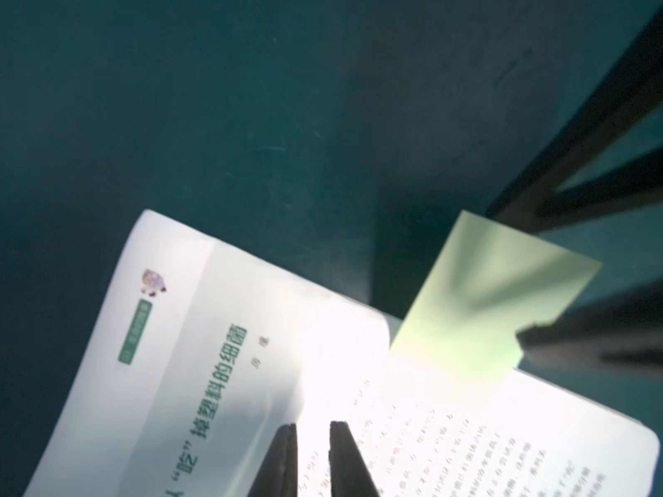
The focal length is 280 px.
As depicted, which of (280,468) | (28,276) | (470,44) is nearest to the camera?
(280,468)

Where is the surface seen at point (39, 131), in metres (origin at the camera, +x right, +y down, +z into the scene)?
(-0.110, -0.041, 0.100)

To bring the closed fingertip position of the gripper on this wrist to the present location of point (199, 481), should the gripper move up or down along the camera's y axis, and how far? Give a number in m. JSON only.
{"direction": "down", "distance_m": 0.033}

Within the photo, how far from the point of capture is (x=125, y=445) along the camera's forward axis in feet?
0.33

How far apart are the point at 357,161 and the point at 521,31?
0.10 metres

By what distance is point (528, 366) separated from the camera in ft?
0.44

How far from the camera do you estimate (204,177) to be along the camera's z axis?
0.11 m

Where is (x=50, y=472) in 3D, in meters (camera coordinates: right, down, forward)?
(-0.106, 0.079, 0.095)

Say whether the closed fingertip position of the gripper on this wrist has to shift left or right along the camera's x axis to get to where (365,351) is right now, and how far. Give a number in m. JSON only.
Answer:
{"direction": "right", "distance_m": 0.020}

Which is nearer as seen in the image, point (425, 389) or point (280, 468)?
point (280, 468)

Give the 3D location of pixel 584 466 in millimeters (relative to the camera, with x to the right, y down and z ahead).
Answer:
(122, 99, 138)

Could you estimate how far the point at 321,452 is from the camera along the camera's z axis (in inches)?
4.50

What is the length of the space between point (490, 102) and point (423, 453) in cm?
15.3

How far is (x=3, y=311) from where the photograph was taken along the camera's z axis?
0.10 metres

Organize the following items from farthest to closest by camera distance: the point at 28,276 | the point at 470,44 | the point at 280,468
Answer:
the point at 470,44 > the point at 28,276 > the point at 280,468

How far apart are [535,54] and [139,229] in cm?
19.2

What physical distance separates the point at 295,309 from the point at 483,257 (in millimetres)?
75

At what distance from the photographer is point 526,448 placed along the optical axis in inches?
5.22

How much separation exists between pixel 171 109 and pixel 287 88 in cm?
4.8

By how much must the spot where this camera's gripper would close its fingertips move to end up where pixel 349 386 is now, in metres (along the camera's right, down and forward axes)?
(0.013, 0.002, 0.025)

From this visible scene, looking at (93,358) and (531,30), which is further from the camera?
(531,30)

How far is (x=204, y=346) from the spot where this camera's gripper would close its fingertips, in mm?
50

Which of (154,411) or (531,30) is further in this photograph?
(531,30)

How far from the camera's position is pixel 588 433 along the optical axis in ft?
0.46

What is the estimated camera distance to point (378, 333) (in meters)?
0.12

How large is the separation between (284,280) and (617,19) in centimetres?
20.3

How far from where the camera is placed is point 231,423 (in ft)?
0.35
